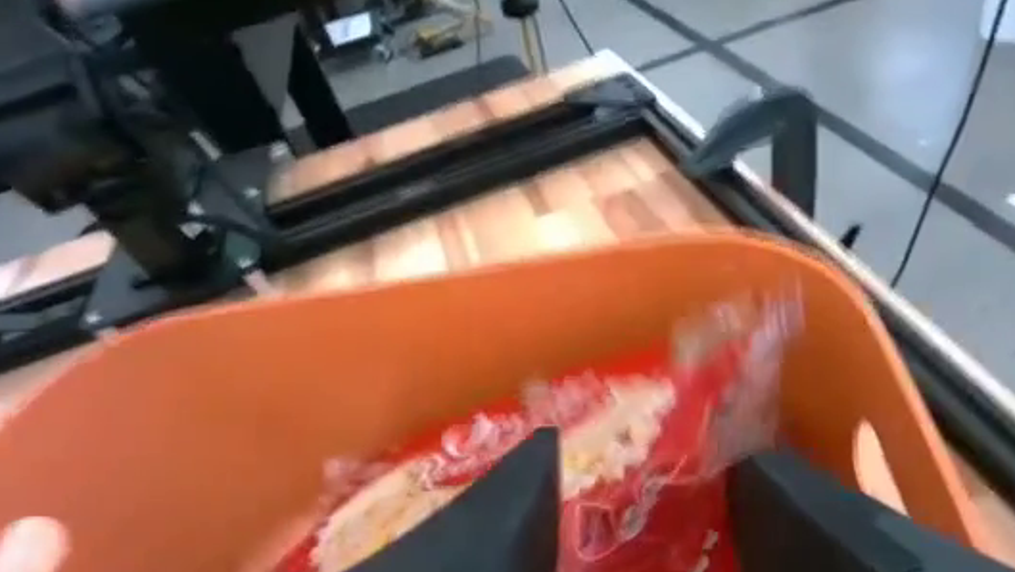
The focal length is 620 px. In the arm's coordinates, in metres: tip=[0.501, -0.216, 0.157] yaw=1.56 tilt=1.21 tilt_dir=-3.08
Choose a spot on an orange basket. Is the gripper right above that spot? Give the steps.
Orange basket: pixel (165, 448)
Where the gripper would land: below the picture
Error right in the picture ≈ -0.191 m
Error up in the picture ≈ 0.081 m
Picture right, in the arm's axes = (cos(yaw), sin(yaw)) = (cos(1.56), sin(1.56)) = (0.011, 1.000)
Picture up, in the arm's axes = (-sin(yaw), cos(yaw)) = (-1.000, 0.011)
Move = error right · picture right + error up · picture up = -0.191 · (0.011, 1.000) + 0.081 · (-1.000, 0.011) = (-0.083, -0.190) m
Target = tip + move = (0.501, -0.216) + (-0.083, -0.190) = (0.418, -0.406) m
Length of the move = √((-0.083)² + (-0.190)²) = 0.207 m
Lined up (within 0.02 m)? 0.207 ≥ 0.02, so no
